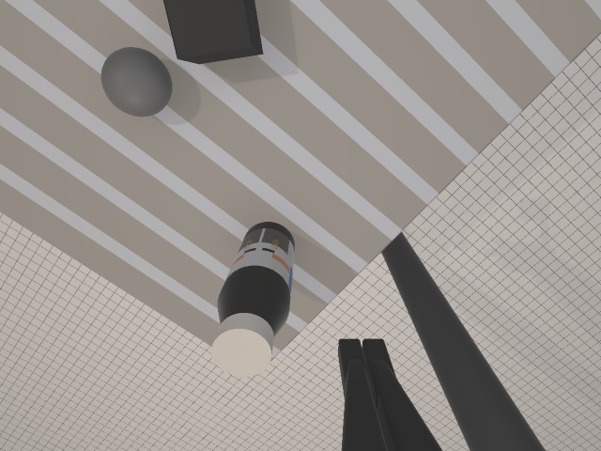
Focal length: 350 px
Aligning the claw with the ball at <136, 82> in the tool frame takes 126 millimetres to the left and 109 millimetres up.
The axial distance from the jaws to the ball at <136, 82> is 108 millimetres.
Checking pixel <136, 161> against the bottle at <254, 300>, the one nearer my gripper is the bottle at <254, 300>.
